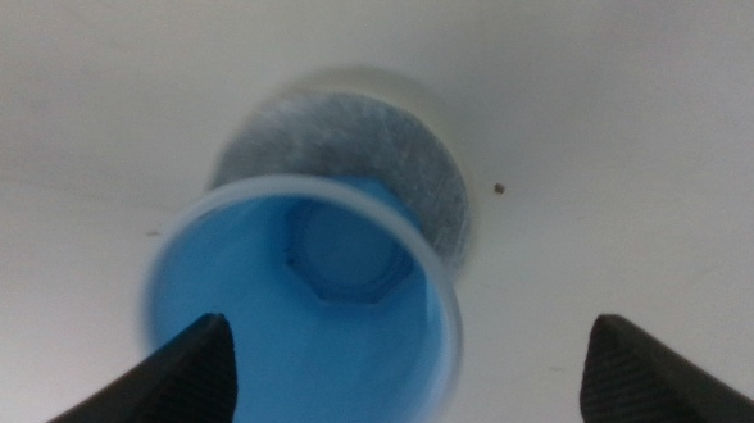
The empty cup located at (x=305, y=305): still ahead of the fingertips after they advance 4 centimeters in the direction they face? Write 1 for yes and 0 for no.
1
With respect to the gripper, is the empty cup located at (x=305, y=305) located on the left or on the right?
Hmm, left.
